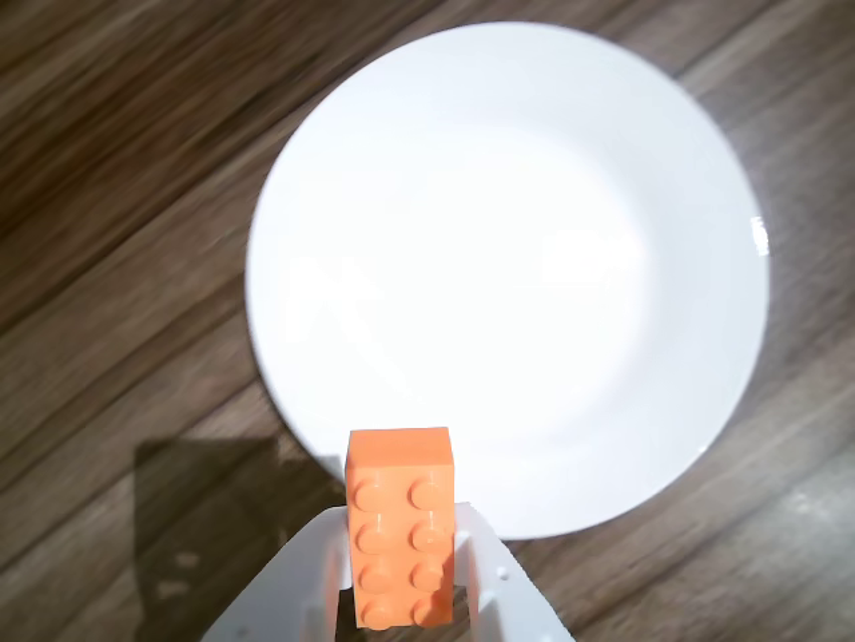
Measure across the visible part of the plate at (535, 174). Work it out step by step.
True size: about 18.1 cm
Edges: (265, 184), (755, 362)
Size in the image = sqrt((755 - 265)^2 + (362 - 184)^2) = 521 px
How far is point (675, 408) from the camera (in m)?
0.16
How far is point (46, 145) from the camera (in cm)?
21.7
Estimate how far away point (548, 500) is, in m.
0.15
